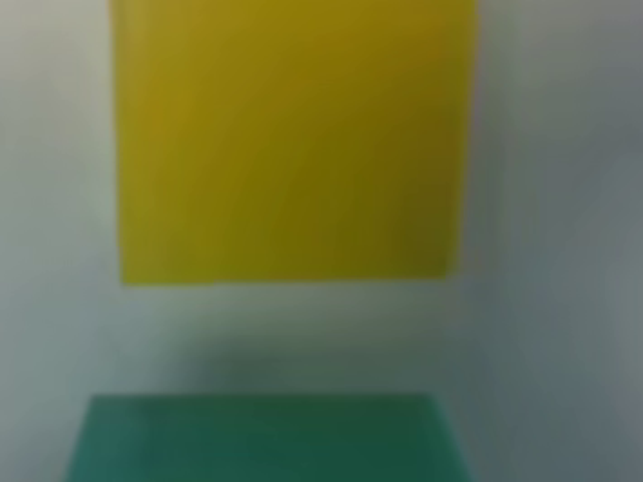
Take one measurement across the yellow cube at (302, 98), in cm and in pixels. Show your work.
Real size ≈ 4.0 cm
Edge pixels: (115, 101), (471, 97)
Size in the image = √((471 - 115)² + (101 - 97)²) = 356 px
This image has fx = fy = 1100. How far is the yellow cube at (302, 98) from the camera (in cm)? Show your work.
Distance from the camera = focal length × real size / size in the image = 1100 × 4.0 / 356 = 12.4 cm
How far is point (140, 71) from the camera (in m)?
0.121
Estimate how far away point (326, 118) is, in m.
0.123
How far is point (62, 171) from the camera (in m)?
0.161
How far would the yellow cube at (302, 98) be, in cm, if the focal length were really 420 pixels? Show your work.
Distance from the camera = focal length × real size / size in the image = 420 × 4.0 / 356 = 4.7 cm
